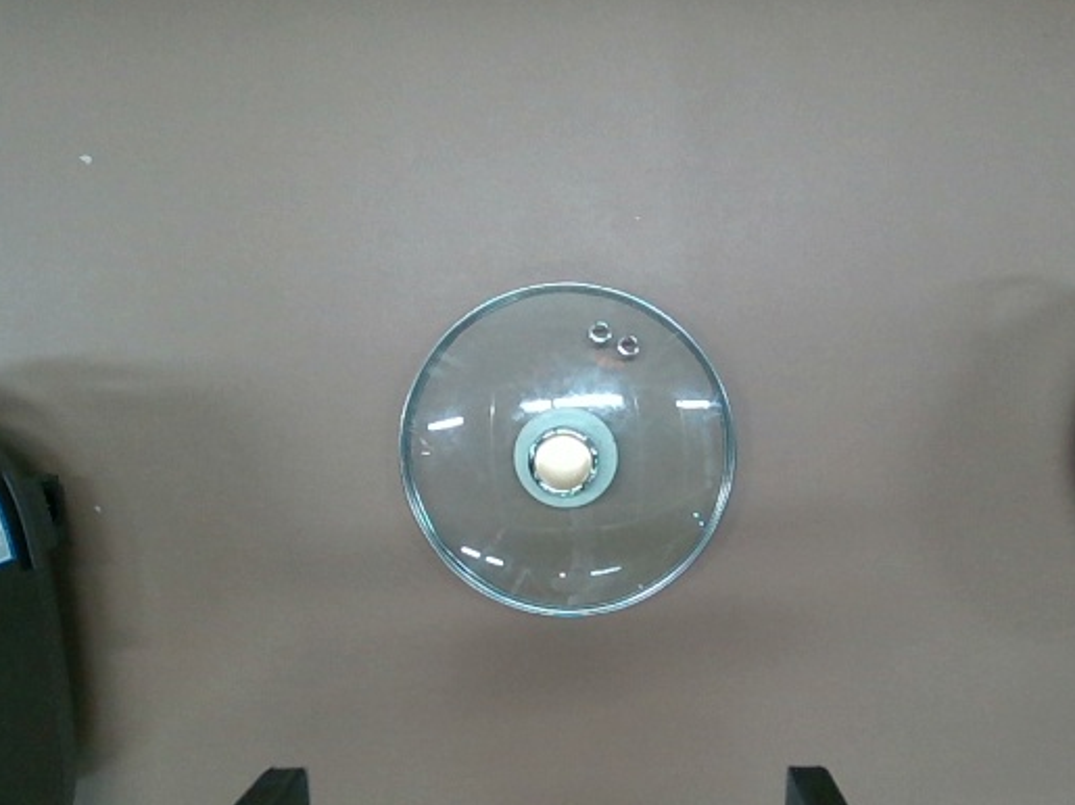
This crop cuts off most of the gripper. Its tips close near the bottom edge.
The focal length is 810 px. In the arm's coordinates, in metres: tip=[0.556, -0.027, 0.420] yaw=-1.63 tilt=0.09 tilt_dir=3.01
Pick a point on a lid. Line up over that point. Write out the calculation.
Lid: pixel (568, 428)
Going straight down, the gripper lands at: (590, 471)
Offset right in the picture: about -0.015 m
Offset up in the picture: about 0.028 m
Picture right, in the arm's axes = (cos(yaw), sin(yaw)) = (cos(-1.63), sin(-1.63)) = (-0.059, -0.998)
Picture up, in the arm's axes = (-sin(yaw), cos(yaw)) = (0.998, -0.059)
Move = offset right * picture right + offset up * picture up = -0.015 * (-0.059, -0.998) + 0.028 * (0.998, -0.059) = (0.029, 0.013) m
Goal = tip + move = (0.556, -0.027) + (0.029, 0.013) = (0.585, -0.014) m
Length of the move = sqrt(0.029^2 + 0.013^2) = 0.032 m
Lined up before moving (within 0.02 m)? 0.032 >= 0.02, so no
